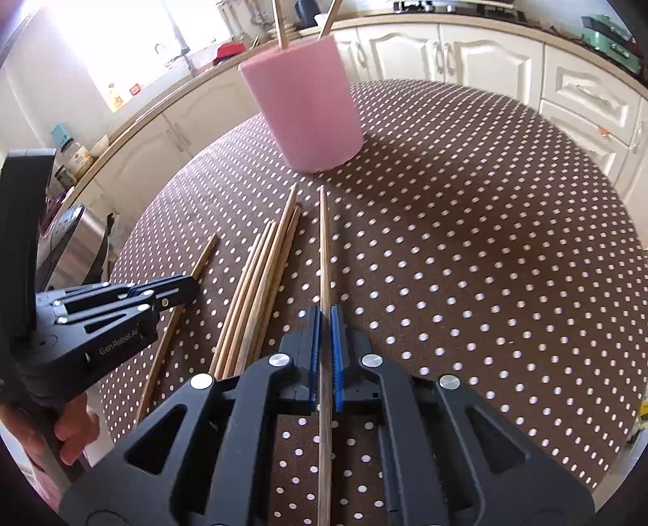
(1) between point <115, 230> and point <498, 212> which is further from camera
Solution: Point <115, 230>.
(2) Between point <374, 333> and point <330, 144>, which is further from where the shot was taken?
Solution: Point <330, 144>.
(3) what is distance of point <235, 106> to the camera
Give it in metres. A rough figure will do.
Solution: Roughly 1.04 m.
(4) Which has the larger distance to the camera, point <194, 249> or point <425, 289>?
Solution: Point <194, 249>.
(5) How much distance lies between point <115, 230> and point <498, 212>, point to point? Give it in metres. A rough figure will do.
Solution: Roughly 1.18 m.
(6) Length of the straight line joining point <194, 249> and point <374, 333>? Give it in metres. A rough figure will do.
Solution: Roughly 0.17 m.
